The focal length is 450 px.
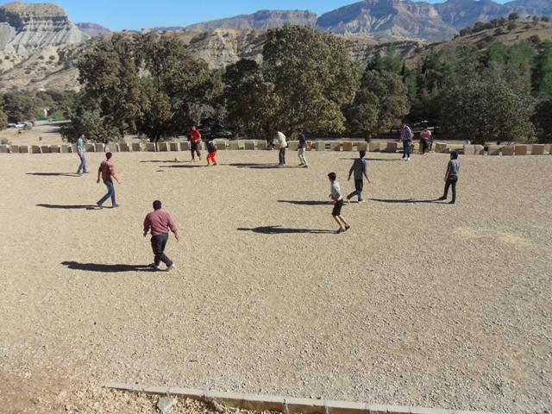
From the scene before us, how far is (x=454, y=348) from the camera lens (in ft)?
23.3

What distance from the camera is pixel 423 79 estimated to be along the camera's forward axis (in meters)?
64.7

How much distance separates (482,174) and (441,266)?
9.16 m

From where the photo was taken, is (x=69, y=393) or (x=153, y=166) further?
(x=153, y=166)

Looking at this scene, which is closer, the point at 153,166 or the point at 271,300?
the point at 271,300

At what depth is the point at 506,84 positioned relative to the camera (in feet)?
117

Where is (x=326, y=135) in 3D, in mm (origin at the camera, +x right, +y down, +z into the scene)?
(6779, -9560, 61000)

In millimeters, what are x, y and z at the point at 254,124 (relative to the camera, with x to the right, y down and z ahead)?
(-1386, -5403, 29781)

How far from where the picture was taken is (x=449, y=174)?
13.6m

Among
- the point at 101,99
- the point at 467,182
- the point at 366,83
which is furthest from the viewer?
the point at 366,83

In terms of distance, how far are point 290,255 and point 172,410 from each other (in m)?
4.99

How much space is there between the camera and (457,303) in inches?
327

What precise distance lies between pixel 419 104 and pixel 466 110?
79.7 ft

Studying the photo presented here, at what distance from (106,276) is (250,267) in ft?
10.3

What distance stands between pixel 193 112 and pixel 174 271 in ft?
101

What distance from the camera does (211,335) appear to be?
762 centimetres

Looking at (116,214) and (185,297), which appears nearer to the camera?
(185,297)

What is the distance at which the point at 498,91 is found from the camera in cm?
3381

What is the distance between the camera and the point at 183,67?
36.4 m

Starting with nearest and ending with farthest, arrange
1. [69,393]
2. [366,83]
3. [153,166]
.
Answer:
[69,393] < [153,166] < [366,83]

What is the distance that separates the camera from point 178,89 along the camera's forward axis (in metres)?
36.3

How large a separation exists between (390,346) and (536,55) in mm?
69565

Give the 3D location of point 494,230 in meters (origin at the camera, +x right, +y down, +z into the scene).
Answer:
(5.66, 0.61, 11.75)
